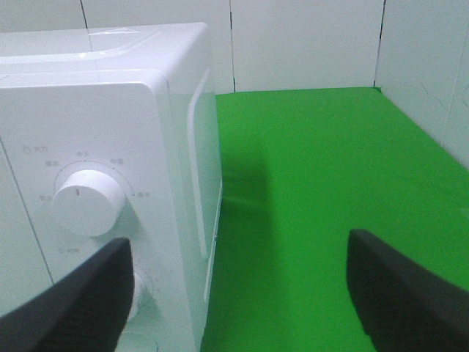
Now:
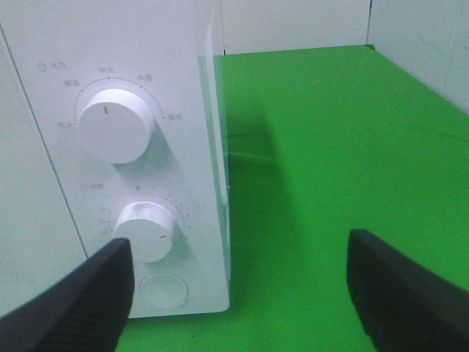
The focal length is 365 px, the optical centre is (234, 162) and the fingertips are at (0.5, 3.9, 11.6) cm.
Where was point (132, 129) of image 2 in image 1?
[100, 208]
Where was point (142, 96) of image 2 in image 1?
[114, 176]
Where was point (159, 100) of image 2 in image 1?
[129, 180]
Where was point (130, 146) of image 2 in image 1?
[99, 223]
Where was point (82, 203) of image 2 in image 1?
[59, 264]
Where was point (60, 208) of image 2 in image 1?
[40, 267]
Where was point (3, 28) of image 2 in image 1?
out of view
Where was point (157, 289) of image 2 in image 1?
[128, 345]
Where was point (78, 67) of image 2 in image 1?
[58, 151]
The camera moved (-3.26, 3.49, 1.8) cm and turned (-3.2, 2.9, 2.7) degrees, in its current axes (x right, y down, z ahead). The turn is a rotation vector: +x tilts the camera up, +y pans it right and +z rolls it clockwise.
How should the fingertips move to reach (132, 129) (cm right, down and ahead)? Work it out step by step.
Same point in image 1: (100, 208)
Lens distortion: small
With the camera's turn undone = (100, 208) rotated by (3.2, -2.9, -2.7) degrees = (81, 195)
Parallax in y = 195 - 129 = 66 px
Pixels from centre = 195 - 162 = 33 px
Depth = (focal length * move down - pixels from centre * move ahead) / parallax = (365 * 3.49 - 33 * 1.8) / 66 = (1273.85 - 59.4) / 66 = 1214.45 / 66 = 18.4 cm
Right of the camera = (x - centre x) * depth / focal length = (132 - 234) * 18.4 / 365 = -5.1 cm
Down from the camera = (y - centre y) * depth / focal length = (129 - 162) * 18.4 / 365 = -1.7 cm
From the fingertips = (right, down, depth) - fingertips = (-5.1, -1.7, 18.4) - (0.5, 3.9, 11.6) = (-5.6, -5.6, 6.8) cm
Would the fingertips close on that exact spot? no
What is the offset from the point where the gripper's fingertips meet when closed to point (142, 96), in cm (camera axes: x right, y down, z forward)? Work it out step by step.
Same point in image 1: (114, 176)
Lens distortion: small
With the camera's turn undone = (114, 176) rotated by (3.2, -2.9, -2.7) degrees = (94, 162)
Parallax in y = 162 - 96 = 66 px
Pixels from centre = 162 - 162 = 0 px
Depth = (focal length * move down - pixels from centre * move ahead) / parallax = (365 * 3.49 - 0 * 1.8) / 66 = (1273.85 - 0) / 66 = 1273.85 / 66 = 19.3 cm
Right of the camera = (x - centre x) * depth / focal length = (142 - 234) * 19.3 / 365 = -4.9 cm
Down from the camera = (y - centre y) * depth / focal length = (96 - 162) * 19.3 / 365 = -3.5 cm
From the fingertips = (right, down, depth) - fingertips = (-4.9, -3.5, 19.3) - (0.5, 3.9, 11.6) = (-5.4, -7.4, 7.7) cm
Would the fingertips close on that exact spot? no
